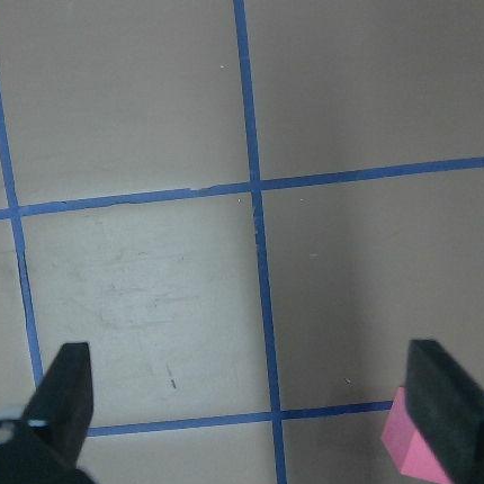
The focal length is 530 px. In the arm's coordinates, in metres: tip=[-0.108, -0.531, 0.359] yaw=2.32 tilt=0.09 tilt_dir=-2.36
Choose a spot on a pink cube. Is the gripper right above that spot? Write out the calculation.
Pink cube: pixel (412, 456)
Where the gripper would land: (232, 221)
Error right in the picture ≈ 0.161 m
Error up in the picture ≈ -0.213 m
Picture right, in the arm's axes = (cos(yaw), sin(yaw)) = (cos(2.32), sin(2.32)) = (-0.681, 0.732)
Picture up, in the arm's axes = (-sin(yaw), cos(yaw)) = (-0.732, -0.681)
Move = error right × picture right + error up × picture up = 0.161 × (-0.681, 0.732) + (-0.213) × (-0.732, -0.681) = (0.046, 0.263) m
New position = tip + move = (-0.108, -0.531) + (0.046, 0.263) = (-0.062, -0.268) m
Distance to move = √(0.046² + 0.263²) = 0.267 m
Lined up (within 0.02 m)? 0.267 ≥ 0.02, so no
